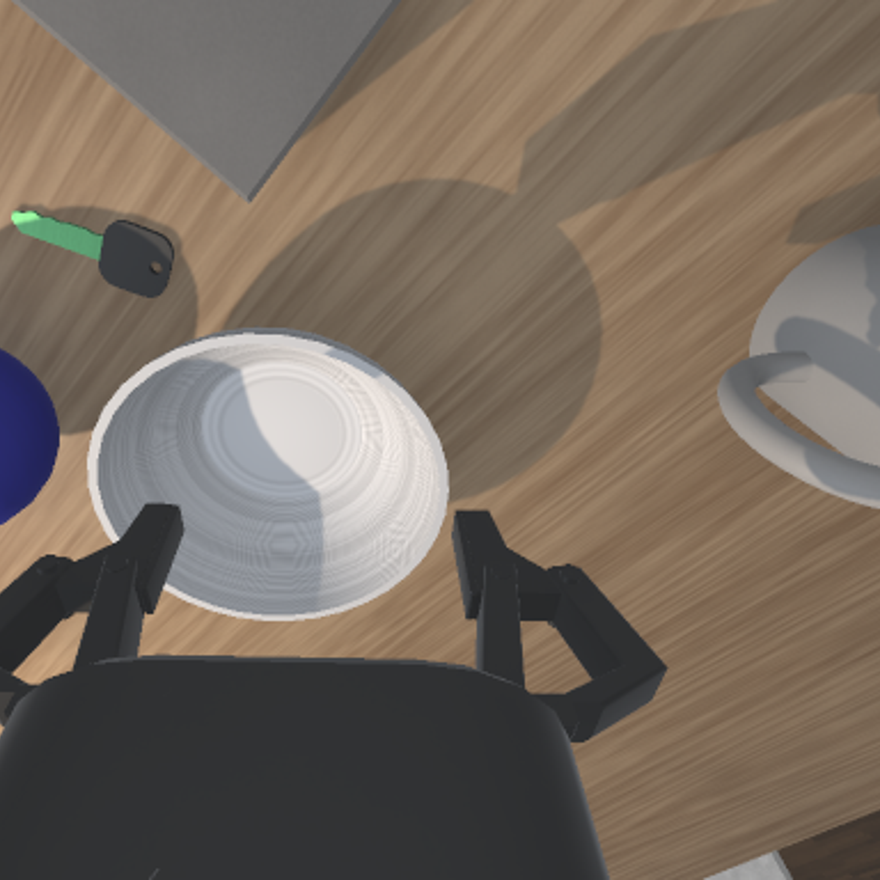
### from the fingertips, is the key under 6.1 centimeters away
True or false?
false

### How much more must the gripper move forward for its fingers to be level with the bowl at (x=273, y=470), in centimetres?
~7.5 centimeters

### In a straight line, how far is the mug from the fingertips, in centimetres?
~16.1 centimeters

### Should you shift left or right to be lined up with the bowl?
left

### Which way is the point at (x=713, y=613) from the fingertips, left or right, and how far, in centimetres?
right: 18.7 centimeters

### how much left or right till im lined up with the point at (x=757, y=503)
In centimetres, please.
right: 18.4 centimeters

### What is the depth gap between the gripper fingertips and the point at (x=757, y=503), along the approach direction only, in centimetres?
~8.5 centimeters

